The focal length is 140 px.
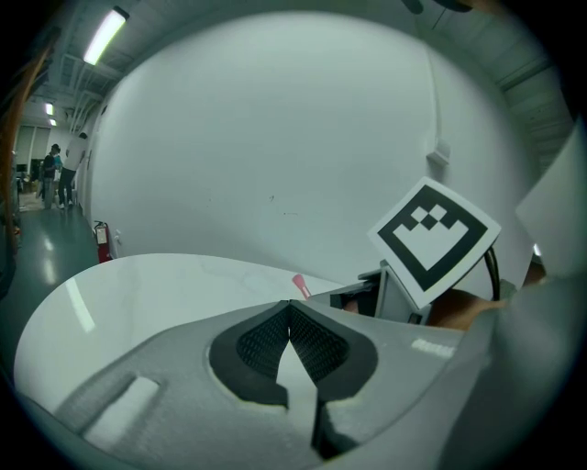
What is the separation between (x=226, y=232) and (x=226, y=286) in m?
0.244

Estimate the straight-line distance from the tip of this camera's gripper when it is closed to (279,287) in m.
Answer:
0.269

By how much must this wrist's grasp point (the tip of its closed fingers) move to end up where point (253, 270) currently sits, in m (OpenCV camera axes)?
(-0.124, 0.058, 0.290)

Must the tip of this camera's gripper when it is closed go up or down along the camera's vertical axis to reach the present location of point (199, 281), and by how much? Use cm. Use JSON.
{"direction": "down", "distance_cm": 5.8}

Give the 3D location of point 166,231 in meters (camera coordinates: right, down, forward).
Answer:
(-0.602, -0.007, 0.528)

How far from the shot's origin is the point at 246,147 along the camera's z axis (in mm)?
422

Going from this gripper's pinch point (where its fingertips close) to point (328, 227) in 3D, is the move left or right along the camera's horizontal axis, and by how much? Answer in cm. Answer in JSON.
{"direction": "right", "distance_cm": 10.9}

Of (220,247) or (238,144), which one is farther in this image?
(220,247)

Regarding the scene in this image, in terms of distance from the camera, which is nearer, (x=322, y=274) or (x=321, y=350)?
(x=321, y=350)

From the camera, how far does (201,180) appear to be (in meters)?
0.464

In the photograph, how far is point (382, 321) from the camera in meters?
0.065

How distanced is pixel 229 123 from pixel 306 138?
0.987ft

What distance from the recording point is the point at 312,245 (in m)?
0.449

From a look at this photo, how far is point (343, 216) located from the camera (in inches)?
16.57

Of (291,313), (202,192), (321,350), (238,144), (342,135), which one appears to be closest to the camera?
(321,350)

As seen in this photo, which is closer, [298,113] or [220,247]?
[298,113]

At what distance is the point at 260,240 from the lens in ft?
1.539

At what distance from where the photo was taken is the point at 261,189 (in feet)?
1.445

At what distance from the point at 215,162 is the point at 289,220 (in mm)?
357

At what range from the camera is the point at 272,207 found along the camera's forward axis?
44.5cm

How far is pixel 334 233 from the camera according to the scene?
0.433 metres

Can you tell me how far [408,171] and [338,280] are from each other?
1.475 ft

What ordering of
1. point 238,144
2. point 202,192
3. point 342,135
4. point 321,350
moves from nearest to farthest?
point 321,350 → point 342,135 → point 238,144 → point 202,192

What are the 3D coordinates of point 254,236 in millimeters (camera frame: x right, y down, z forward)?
(-131, 11, 469)

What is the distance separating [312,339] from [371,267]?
17.53 inches

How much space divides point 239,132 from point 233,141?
40 millimetres

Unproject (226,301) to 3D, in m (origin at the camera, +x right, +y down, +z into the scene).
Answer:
(-0.137, 0.141, 0.253)
